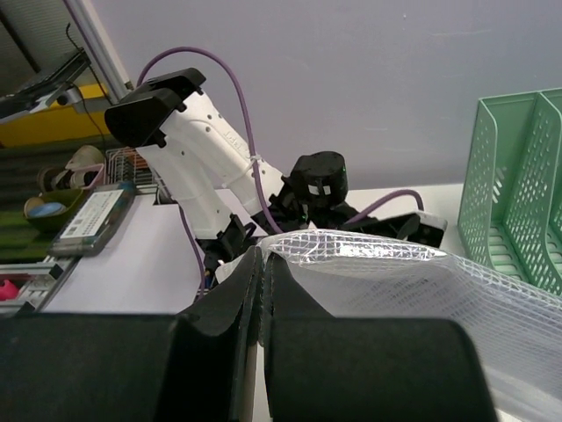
Q1. What's the z-distance of the point at (39, 123) from the camera, in m? A rough figure will do. Number only.
A1. 3.10

Q2. Depth estimate for the point at (40, 175), please. Report lengths in m. A rough figure will do. Number only.
A2. 2.44

Q3. What's the camera depth reading for the point at (442, 22), in m? A rough figure will do. Number only.
A3. 0.63

